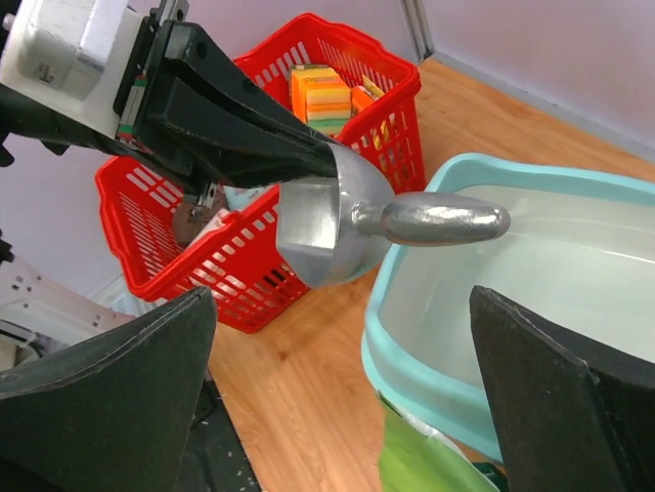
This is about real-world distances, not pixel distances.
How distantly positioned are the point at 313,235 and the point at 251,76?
0.593m

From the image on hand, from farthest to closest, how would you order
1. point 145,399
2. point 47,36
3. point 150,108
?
point 150,108 > point 47,36 > point 145,399

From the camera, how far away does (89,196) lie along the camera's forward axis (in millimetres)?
804

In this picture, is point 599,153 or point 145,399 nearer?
point 145,399

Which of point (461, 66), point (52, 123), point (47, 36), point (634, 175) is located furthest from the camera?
point (461, 66)

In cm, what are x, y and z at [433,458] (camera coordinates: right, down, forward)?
(6.8, 13.7, 27.9)

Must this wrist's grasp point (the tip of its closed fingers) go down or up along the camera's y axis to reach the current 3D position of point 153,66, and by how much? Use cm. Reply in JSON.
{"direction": "up", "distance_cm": 9.9}

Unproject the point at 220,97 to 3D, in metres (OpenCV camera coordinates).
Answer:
(-0.053, -0.074, 0.221)

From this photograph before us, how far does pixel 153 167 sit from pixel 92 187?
0.654 metres

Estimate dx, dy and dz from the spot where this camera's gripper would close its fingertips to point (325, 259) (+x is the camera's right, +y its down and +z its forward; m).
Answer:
(0.000, -0.010, 0.073)

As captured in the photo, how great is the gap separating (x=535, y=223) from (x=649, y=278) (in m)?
0.152

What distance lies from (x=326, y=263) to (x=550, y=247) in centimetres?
48.7

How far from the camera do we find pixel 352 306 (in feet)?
2.234

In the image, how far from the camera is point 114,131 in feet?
0.672

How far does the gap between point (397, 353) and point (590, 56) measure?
20.81 inches

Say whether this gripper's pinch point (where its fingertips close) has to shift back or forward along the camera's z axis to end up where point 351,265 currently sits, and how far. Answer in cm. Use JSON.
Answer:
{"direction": "forward", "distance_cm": 7.8}

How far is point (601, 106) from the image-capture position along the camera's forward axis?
662 mm

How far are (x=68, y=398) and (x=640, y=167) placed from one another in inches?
29.30

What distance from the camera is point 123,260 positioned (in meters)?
0.567

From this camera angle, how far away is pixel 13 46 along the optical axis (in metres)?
0.150

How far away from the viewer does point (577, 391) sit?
0.255ft

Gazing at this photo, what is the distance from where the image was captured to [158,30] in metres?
0.207

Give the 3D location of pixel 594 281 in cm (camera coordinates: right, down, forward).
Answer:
(34.4, 4.6, 55.0)

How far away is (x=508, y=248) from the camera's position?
24.49 inches

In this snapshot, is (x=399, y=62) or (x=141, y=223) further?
(x=141, y=223)

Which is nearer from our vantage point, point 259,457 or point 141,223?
point 259,457

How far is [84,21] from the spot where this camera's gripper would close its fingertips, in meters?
0.124
